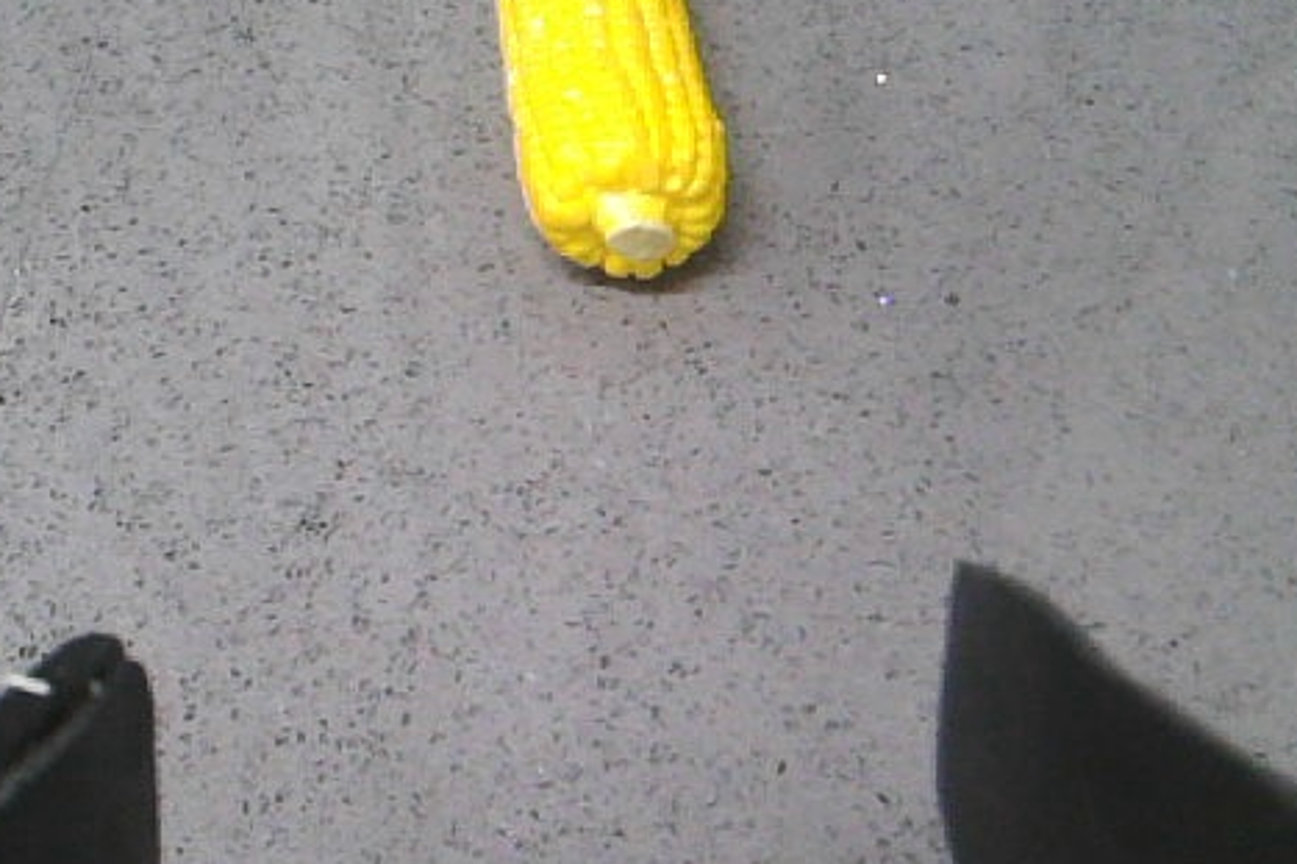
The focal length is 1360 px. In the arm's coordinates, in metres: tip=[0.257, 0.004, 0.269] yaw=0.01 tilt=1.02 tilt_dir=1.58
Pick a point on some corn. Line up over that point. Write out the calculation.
Corn: at (609, 101)
Where the gripper would land: below the picture
Error right in the picture ≈ 0.014 m
Error up in the picture ≈ 0.194 m
Picture right, in the arm's axes = (cos(yaw), sin(yaw)) = (cos(0.01), sin(0.01)) = (1.000, 0.010)
Picture up, in the arm's axes = (-sin(yaw), cos(yaw)) = (-0.010, 1.000)
Move = error right · picture right + error up · picture up = 0.014 · (1.000, 0.010) + 0.194 · (-0.010, 1.000) = (0.012, 0.194) m
New position = tip + move = (0.257, 0.004) + (0.012, 0.194) = (0.269, 0.198) m
Length of the move = √(0.012² + 0.194²) = 0.194 m
Lined up before moving (within 0.02 m)? 0.194 ≥ 0.02, so no
